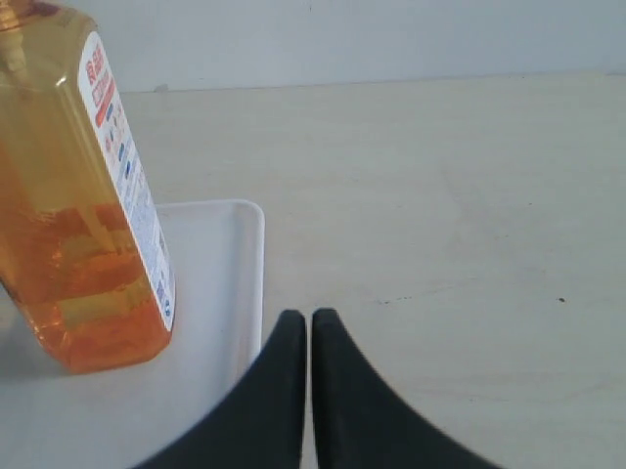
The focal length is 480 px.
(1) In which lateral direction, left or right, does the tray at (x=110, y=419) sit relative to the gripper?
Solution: left
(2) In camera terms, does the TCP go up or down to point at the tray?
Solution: down
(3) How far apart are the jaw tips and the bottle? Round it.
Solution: approx. 18cm
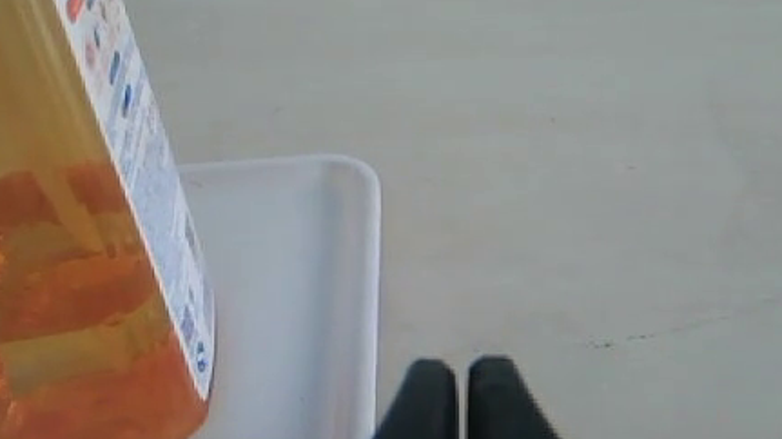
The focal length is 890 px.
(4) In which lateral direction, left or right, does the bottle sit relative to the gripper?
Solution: left
